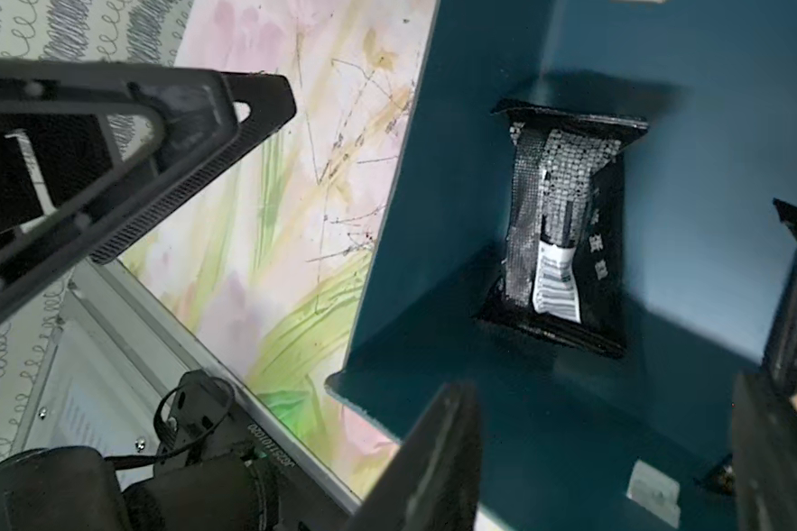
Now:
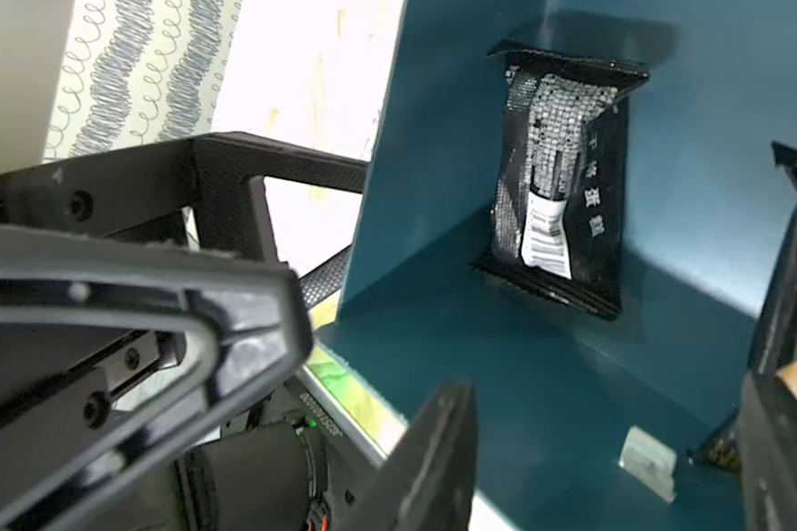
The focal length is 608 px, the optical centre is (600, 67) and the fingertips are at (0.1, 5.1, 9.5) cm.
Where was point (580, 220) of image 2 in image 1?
[587, 265]
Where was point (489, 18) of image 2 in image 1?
[491, 75]
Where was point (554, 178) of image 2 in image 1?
[566, 227]
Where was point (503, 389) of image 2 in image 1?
[512, 432]
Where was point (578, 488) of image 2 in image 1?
[588, 517]
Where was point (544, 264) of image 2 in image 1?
[554, 309]
